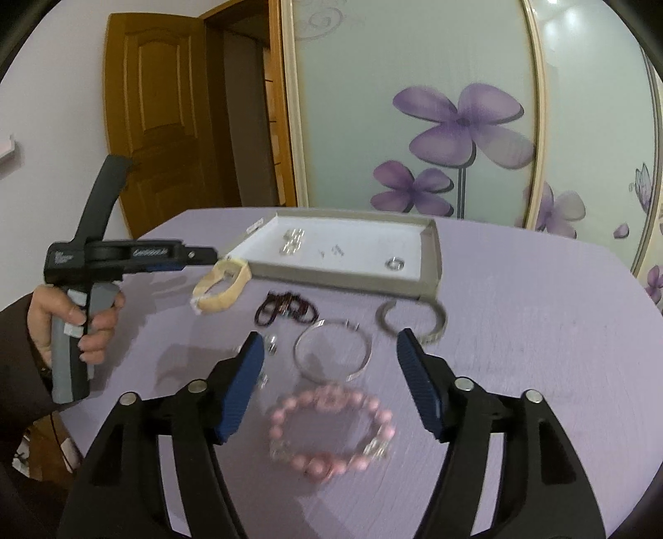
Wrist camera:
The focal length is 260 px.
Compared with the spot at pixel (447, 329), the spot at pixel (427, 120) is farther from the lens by 41.0 cm.
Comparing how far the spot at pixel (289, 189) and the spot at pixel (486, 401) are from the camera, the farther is the spot at pixel (289, 189).
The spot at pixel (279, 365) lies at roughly 20.7 cm from the camera.
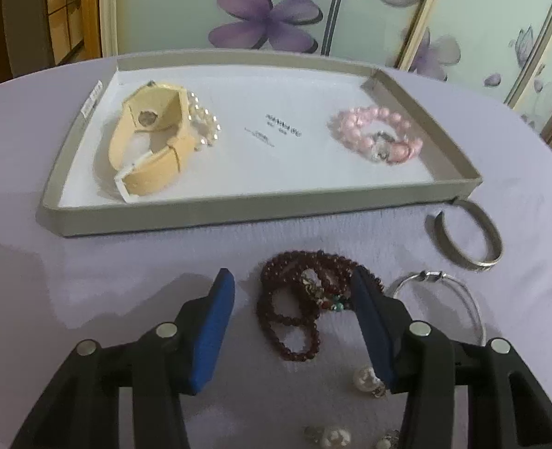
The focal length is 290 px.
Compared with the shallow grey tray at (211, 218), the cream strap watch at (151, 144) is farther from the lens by 3.7 cm.
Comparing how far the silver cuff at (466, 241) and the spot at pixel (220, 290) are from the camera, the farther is the silver cuff at (466, 241).
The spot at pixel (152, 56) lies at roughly 21.9 cm from the camera.
